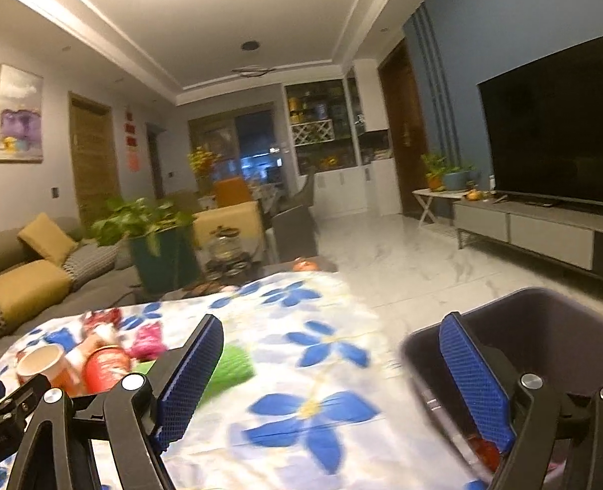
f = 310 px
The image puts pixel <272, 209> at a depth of 3.57 m.
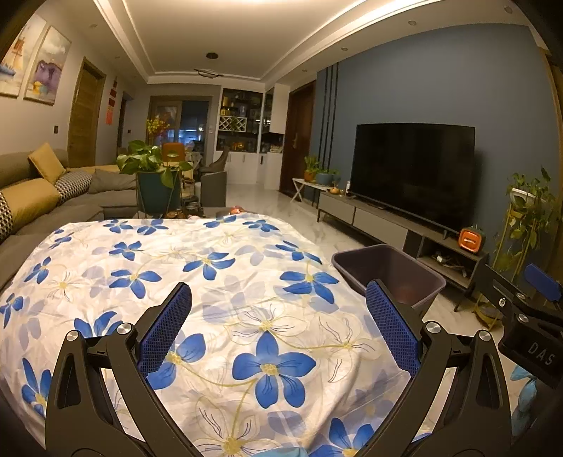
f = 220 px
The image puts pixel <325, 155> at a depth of 3.09 m.
